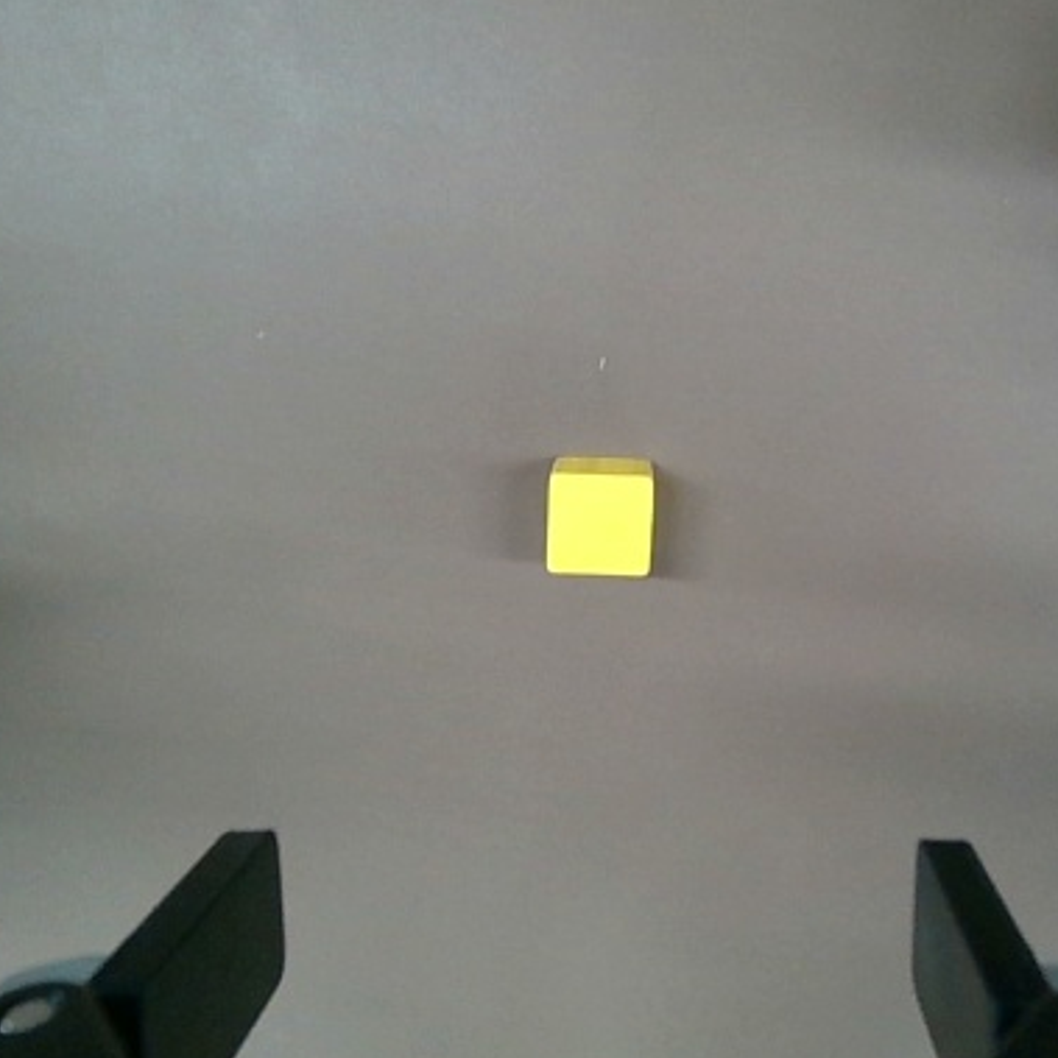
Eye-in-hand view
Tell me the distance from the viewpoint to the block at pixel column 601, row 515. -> 20.3in
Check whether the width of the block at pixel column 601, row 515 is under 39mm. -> Nope
